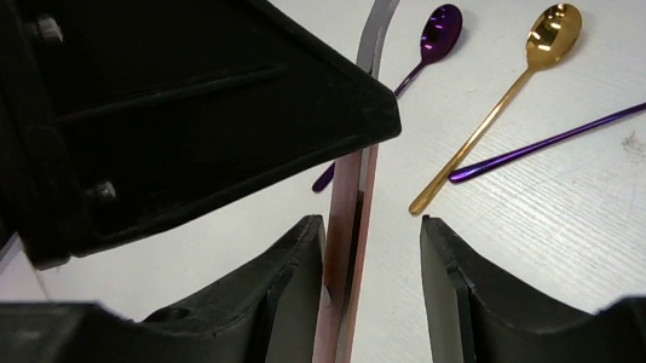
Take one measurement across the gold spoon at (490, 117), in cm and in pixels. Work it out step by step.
True size ≈ 20.0 cm
Edge pixels: (419, 214), (574, 7)
Size in pixels = √((574 − 419)² + (214 − 7)²) = 259 px
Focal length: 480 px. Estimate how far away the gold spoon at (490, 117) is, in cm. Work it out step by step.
Distance = focal length × true size / size in pixels = 480 × 20.0 / 259 = 37.1 cm
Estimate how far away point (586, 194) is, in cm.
33.0
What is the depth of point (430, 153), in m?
0.398
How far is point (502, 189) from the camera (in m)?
0.358
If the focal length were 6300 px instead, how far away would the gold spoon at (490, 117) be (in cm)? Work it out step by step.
Distance = focal length × true size / size in pixels = 6300 × 20.0 / 259 = 486.5 cm
